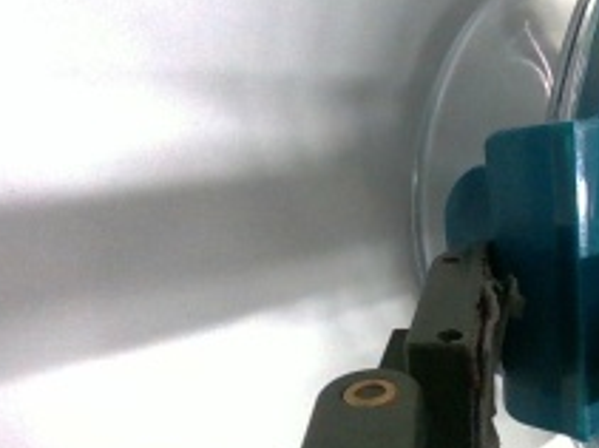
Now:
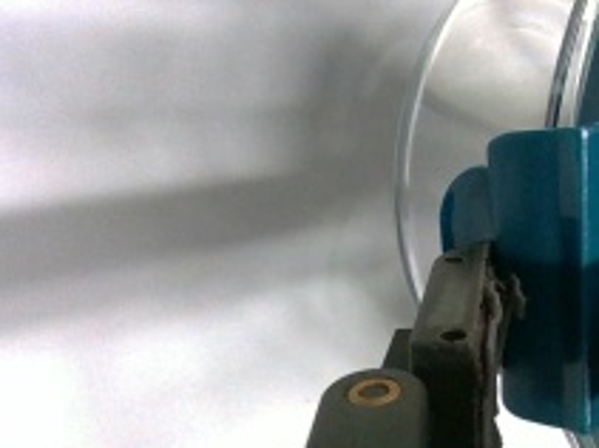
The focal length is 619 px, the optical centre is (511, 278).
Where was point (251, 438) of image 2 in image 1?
out of view
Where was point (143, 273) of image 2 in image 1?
[263, 278]
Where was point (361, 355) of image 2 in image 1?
hidden
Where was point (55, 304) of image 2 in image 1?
[166, 316]
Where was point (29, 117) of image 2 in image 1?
[147, 78]
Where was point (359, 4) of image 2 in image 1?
out of view
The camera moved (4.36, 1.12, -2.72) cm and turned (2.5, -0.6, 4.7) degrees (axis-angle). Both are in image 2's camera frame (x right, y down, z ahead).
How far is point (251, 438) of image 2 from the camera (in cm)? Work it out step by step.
In image 1: out of view, so can't triangulate
Estimated depth ≈ 17.0 cm
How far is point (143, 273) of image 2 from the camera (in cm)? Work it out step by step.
In image 1: (263, 278)
Lens distortion: small
Without the rotation = (263, 278) rotated by (-2.5, 0.6, -4.7) degrees = (272, 325)
Parallax in x = 272 - 143 = 129 px
Pixels from centre = 272 - 511 = -239 px
Depth = (focal length * move right - pixels from centre * move ahead) / parallax = (619 * 4.36 - (-239) * (-2.72)) / 129 = (2698.84 - 650.08) / 129 = 2048.76 / 129 = 15.9 cm
